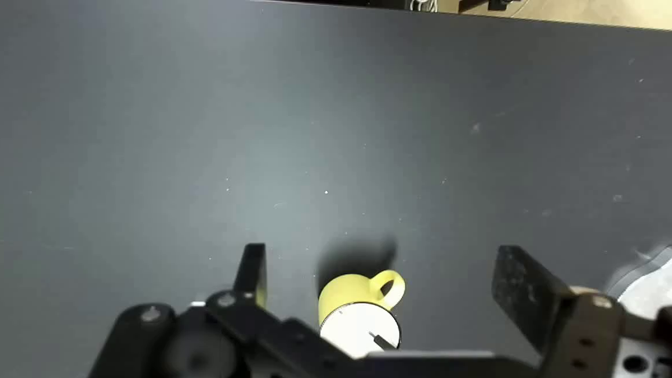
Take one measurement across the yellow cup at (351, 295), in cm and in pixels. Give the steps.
True size ≈ 10.8 cm
Opposite edges: (319, 302), (404, 284)
Size in pixels = sqrt((404 - 319)^2 + (302 - 284)^2) = 87 px
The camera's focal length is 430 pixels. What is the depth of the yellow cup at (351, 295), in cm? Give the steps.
Depth = focal length * true size / size in pixels = 430 * 10.8 / 87 = 53.4 cm
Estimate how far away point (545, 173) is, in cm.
52.7
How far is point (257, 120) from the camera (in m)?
0.496
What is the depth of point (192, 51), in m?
0.470
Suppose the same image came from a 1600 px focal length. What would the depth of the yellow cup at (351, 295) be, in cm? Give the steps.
Depth = focal length * true size / size in pixels = 1600 * 10.8 / 87 = 198.6 cm
